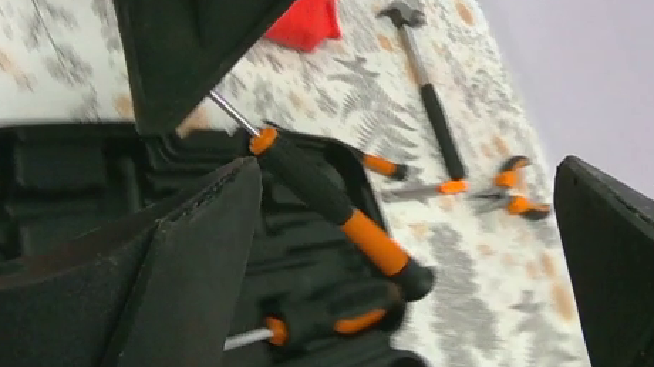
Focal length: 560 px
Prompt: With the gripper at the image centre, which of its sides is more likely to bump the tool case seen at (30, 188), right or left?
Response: left

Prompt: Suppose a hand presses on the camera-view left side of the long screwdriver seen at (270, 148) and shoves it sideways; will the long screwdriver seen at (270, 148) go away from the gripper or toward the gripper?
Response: toward the gripper

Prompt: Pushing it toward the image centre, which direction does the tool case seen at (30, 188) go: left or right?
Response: right

